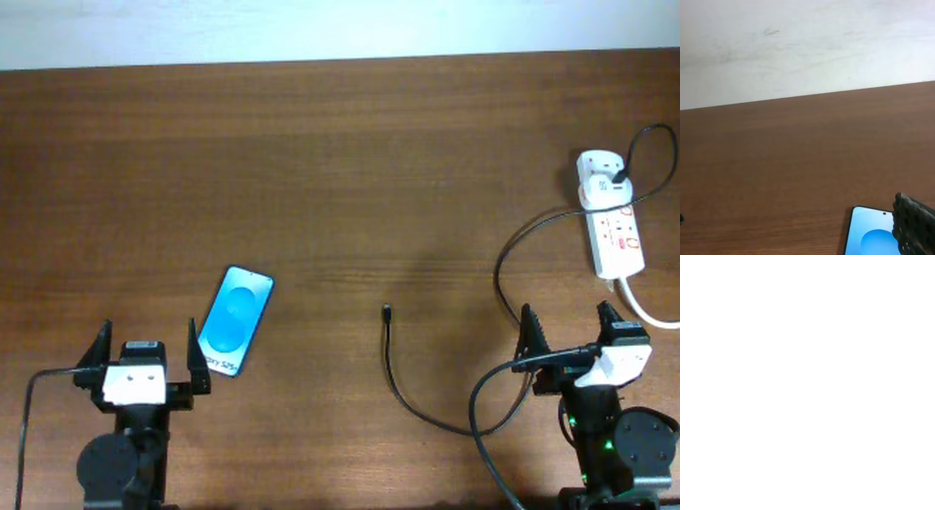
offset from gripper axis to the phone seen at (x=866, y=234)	right: 9.0 cm / down: 14.9 cm
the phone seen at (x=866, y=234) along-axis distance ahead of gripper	10.9 cm
